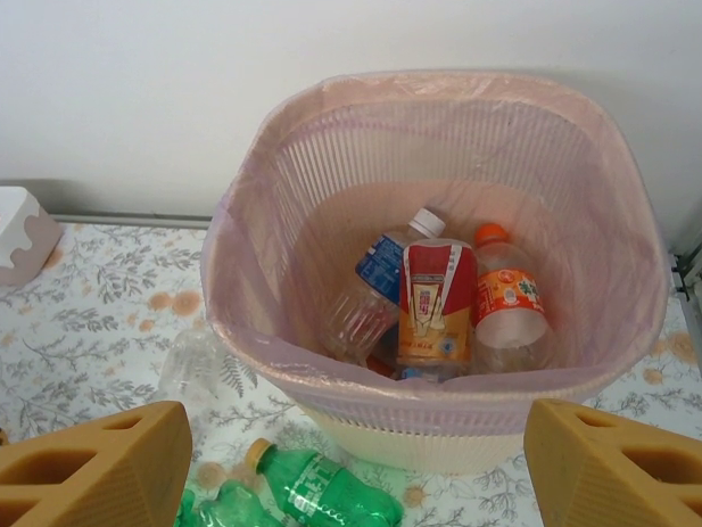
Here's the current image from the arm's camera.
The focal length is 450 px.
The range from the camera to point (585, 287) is 31 cm.
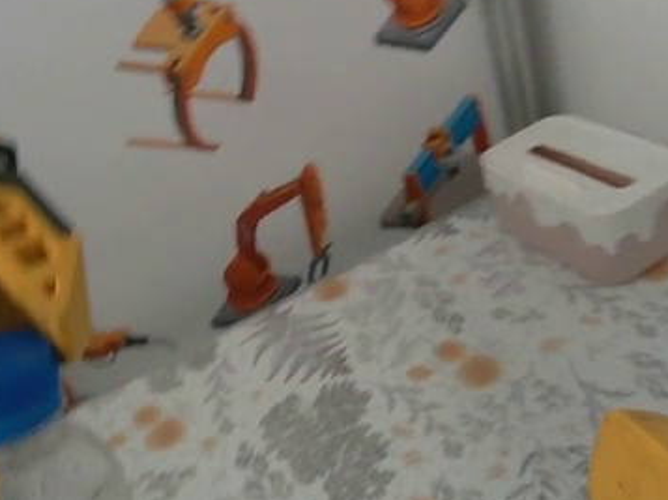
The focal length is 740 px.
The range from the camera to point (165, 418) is 75 cm.
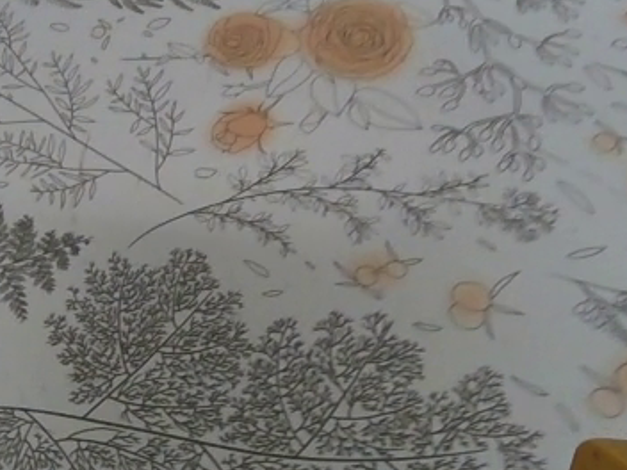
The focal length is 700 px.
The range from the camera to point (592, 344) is 21 cm.
